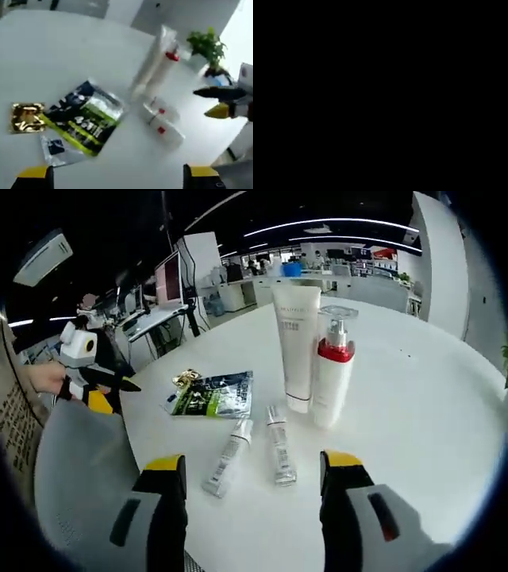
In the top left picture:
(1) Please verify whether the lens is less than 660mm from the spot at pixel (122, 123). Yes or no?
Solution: yes
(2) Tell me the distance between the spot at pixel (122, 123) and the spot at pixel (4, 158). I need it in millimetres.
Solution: 215
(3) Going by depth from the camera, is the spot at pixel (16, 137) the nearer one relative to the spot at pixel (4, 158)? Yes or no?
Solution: no
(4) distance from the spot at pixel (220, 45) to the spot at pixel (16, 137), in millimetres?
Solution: 1250
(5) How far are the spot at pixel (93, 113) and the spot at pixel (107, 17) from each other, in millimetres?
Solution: 2770
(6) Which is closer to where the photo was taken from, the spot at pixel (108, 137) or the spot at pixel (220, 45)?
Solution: spot at pixel (108, 137)
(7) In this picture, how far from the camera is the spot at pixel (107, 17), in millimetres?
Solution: 2522
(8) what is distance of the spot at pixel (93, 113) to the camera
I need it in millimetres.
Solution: 256
